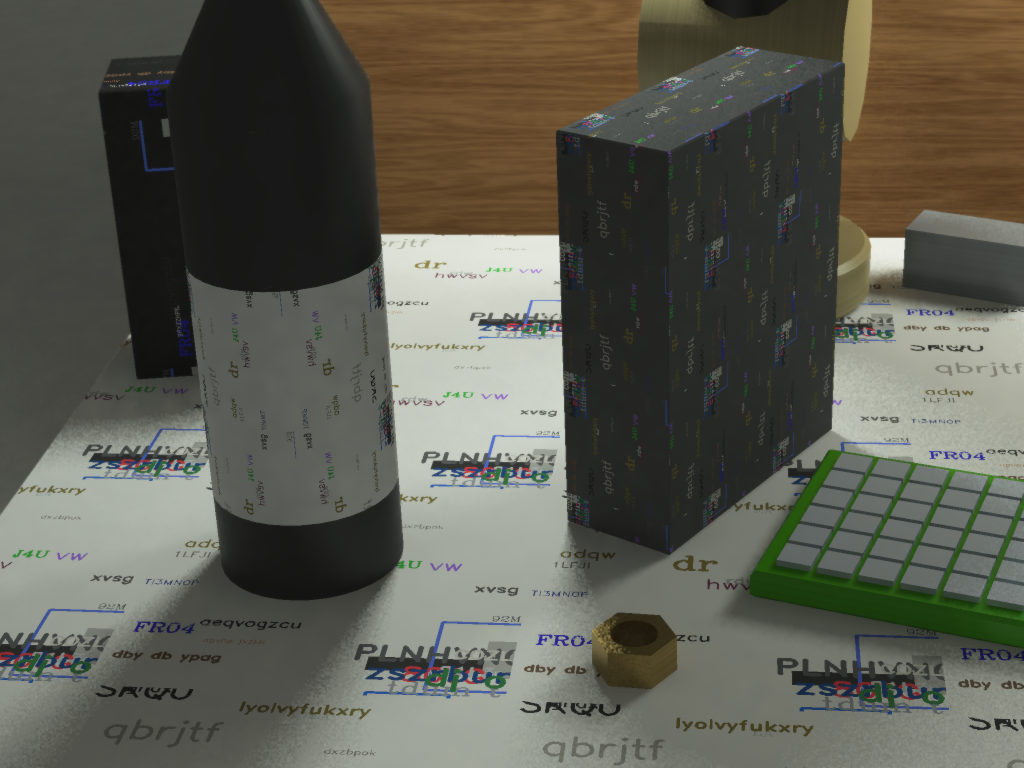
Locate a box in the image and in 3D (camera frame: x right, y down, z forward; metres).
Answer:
(698, 290), at (0.085, -0.043, 0.883)

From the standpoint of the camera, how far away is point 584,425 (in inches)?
36.36

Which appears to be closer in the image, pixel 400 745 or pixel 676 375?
pixel 400 745

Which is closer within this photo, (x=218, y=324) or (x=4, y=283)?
(x=218, y=324)

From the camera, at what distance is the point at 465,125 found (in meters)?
1.609

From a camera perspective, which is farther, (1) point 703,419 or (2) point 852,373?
(2) point 852,373

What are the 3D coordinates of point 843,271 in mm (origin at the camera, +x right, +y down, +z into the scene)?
(196, -67, 1146)

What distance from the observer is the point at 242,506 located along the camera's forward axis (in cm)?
88.5

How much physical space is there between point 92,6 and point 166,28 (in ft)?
1.100

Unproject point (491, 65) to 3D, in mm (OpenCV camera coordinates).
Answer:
(-17, -260, 1584)

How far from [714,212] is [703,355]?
0.069m

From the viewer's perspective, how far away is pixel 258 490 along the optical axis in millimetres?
876

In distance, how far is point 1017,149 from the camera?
1562 millimetres

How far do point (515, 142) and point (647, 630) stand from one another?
831mm

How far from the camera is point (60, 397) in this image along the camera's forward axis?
286.8cm

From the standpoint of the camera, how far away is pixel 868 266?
1174 millimetres

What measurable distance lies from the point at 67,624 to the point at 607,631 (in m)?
0.250

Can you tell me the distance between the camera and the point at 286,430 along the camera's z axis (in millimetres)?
859
